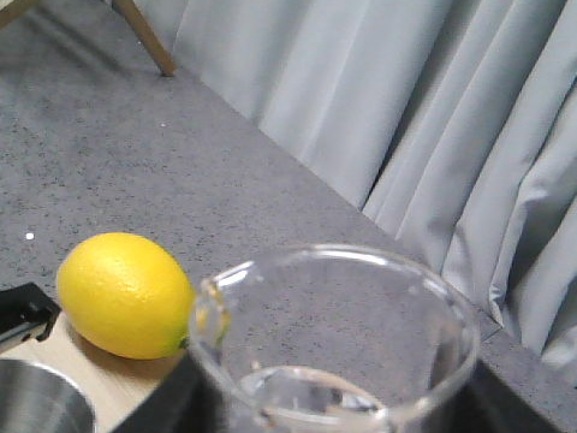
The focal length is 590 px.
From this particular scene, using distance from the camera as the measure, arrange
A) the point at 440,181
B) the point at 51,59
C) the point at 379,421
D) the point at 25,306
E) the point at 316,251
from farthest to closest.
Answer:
1. the point at 51,59
2. the point at 440,181
3. the point at 25,306
4. the point at 316,251
5. the point at 379,421

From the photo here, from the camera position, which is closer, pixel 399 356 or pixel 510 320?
pixel 399 356

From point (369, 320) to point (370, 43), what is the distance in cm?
55.4

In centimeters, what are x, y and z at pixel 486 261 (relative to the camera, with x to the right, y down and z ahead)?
(19.6, 4.5, 57.1)

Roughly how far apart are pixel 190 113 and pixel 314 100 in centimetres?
15.0

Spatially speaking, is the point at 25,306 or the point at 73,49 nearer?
the point at 25,306

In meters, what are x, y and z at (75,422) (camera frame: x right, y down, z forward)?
(-0.056, 0.055, 0.161)

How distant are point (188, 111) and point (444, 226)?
0.335 metres

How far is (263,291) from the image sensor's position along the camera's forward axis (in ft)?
0.368

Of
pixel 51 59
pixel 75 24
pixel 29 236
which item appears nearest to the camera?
pixel 29 236

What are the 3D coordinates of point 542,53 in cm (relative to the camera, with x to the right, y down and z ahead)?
(22.4, -14.4, 51.2)

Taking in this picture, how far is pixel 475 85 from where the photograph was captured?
1.789 feet

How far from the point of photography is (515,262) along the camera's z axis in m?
0.556

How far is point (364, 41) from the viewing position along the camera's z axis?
0.634 meters

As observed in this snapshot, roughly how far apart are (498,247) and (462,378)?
492mm

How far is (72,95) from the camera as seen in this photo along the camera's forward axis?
64.8 centimetres

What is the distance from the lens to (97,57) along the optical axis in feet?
2.487

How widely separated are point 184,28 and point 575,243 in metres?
0.576

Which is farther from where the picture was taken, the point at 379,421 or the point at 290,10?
the point at 290,10

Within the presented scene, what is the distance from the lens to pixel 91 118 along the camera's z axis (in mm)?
624

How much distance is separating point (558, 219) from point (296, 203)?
0.262m

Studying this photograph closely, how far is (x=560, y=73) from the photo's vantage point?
0.486 m

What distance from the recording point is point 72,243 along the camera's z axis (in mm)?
453
